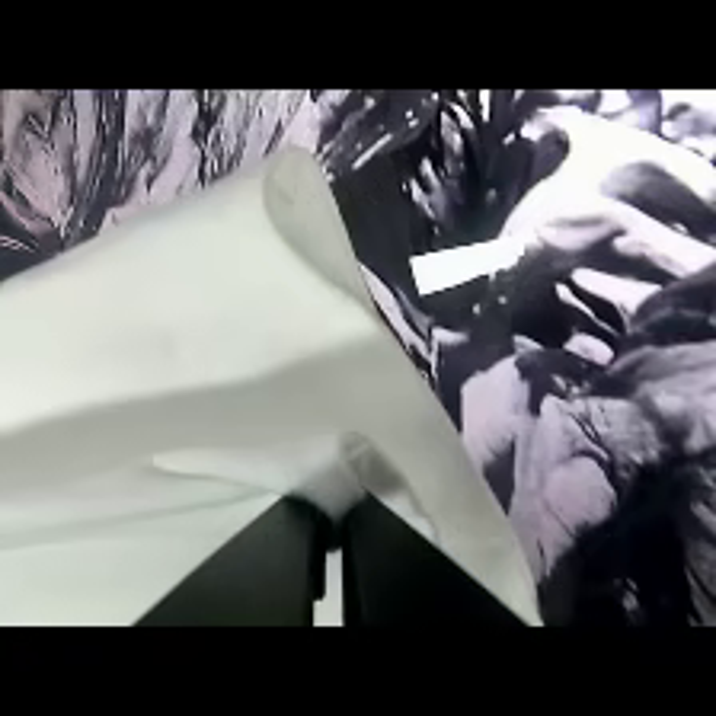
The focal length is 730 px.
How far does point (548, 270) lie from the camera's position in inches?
7.26

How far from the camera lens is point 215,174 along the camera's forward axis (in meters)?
0.224

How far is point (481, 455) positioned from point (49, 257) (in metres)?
0.175

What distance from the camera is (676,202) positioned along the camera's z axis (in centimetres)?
16.4

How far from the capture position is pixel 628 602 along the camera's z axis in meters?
0.209

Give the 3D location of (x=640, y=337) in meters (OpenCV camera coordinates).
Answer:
(0.080, -0.015, 0.179)

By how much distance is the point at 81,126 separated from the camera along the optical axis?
0.795 ft

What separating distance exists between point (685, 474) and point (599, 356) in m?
0.037

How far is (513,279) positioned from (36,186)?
0.174 meters

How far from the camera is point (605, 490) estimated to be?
0.199 meters

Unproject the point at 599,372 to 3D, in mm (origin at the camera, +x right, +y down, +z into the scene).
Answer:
(73, -6, 188)

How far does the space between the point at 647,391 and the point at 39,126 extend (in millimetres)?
210

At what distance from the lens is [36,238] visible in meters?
0.276

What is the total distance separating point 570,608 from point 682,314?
9.6cm

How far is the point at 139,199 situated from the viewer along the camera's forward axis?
0.243 meters

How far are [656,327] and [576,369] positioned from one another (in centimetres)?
2.2

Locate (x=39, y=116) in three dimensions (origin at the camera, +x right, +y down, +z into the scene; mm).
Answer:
(-92, -95, 250)

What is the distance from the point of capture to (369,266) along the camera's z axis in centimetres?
21.0
